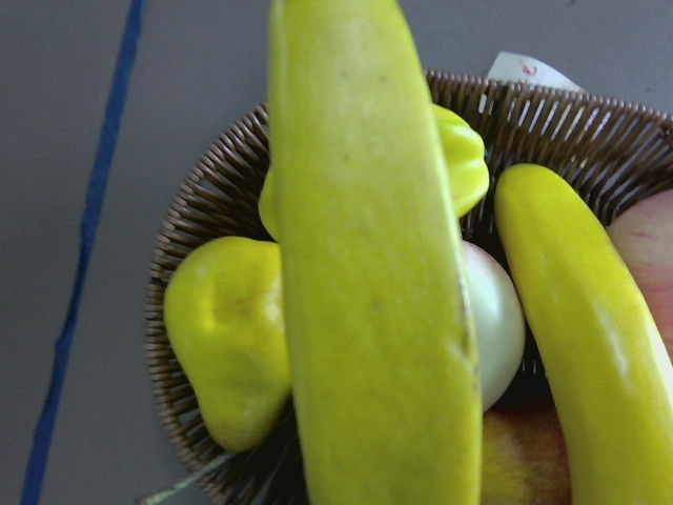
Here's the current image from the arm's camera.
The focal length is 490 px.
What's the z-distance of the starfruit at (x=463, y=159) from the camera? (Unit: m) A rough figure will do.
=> Approximately 0.20 m.
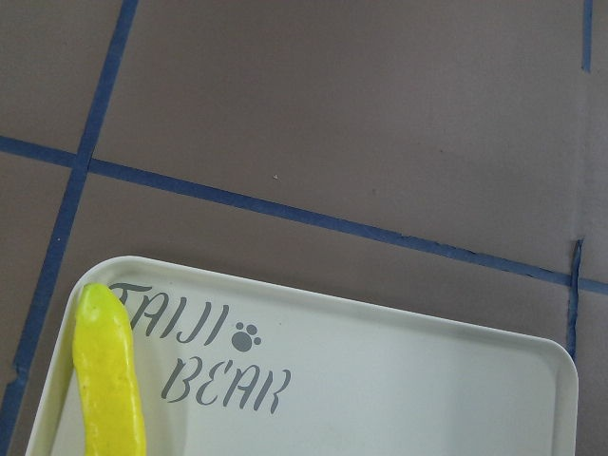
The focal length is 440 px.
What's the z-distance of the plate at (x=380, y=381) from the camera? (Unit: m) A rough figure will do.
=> Approximately 0.32 m.
